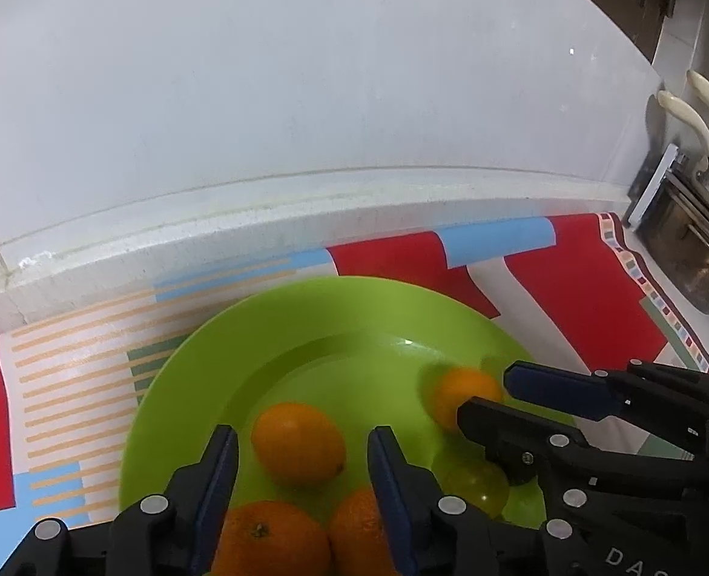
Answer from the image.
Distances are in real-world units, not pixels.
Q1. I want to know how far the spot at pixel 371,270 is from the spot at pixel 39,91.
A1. 0.205 metres.

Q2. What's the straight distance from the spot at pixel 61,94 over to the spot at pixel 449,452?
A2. 0.241 metres.

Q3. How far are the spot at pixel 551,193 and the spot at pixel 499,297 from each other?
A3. 0.155 metres.

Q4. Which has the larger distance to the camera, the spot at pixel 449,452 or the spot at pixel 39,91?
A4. The spot at pixel 449,452.

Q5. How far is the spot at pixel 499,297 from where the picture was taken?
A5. 0.259 metres.

